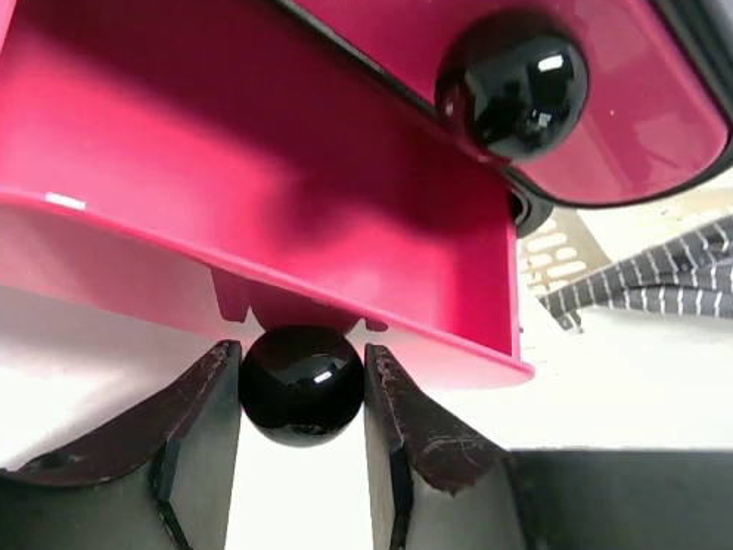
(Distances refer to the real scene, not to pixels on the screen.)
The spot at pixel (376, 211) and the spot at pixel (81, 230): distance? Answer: The distance is about 122 mm.
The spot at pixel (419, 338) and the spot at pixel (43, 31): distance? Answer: The distance is about 114 mm.
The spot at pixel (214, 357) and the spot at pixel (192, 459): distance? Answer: The distance is about 41 mm.
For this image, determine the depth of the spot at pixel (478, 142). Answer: Approximately 120 mm.
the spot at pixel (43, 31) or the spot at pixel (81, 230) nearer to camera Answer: The spot at pixel (81, 230).
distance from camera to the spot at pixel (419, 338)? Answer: Depth: 149 mm.
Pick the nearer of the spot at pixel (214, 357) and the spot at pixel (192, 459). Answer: The nearer one is the spot at pixel (192, 459).
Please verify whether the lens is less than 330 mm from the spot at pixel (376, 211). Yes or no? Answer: yes
